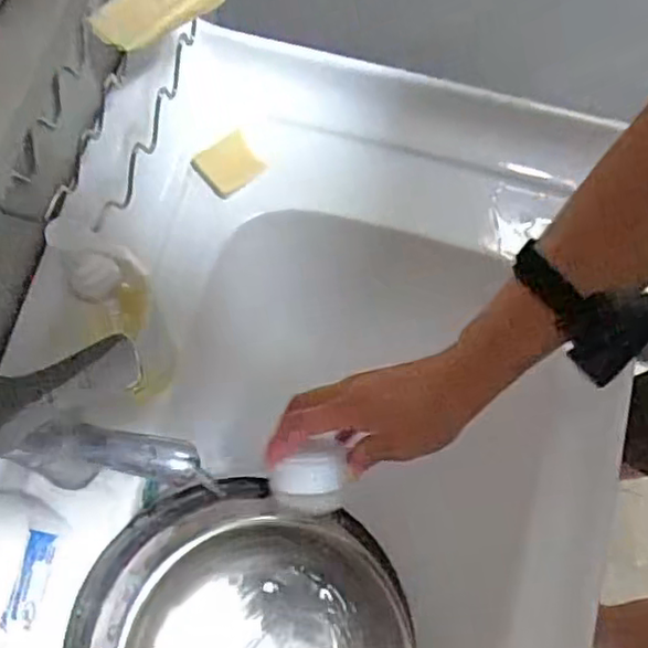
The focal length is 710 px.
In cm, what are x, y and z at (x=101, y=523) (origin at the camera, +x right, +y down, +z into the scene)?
(-17.6, 15.8, 54.0)

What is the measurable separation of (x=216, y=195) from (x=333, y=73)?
14.8 cm

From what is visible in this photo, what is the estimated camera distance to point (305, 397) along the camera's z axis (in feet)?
1.791

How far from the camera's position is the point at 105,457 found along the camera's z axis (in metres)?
0.430

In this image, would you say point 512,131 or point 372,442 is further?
point 512,131

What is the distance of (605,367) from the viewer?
1.709ft

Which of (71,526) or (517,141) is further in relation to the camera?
(517,141)

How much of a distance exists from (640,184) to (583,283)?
65mm

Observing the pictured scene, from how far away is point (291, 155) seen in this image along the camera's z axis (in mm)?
654

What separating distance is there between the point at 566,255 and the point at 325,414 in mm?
198

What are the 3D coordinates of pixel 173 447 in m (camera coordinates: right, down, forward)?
(-0.096, 0.079, 0.443)

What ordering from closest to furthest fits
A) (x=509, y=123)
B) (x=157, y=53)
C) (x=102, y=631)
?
(x=102, y=631)
(x=157, y=53)
(x=509, y=123)

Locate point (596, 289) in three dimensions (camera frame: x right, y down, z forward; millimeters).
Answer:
(172, -21, 473)

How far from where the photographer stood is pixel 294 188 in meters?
0.649

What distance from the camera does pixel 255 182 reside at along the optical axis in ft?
2.117

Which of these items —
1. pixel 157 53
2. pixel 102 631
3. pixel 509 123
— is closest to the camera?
pixel 102 631

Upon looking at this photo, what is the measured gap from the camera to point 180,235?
0.633m

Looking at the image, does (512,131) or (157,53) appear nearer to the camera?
(157,53)

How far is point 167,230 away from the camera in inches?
24.76

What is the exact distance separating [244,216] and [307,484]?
24.4 cm

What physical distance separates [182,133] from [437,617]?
0.459 metres

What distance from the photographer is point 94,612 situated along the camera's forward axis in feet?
1.679

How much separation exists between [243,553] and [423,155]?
37.5cm
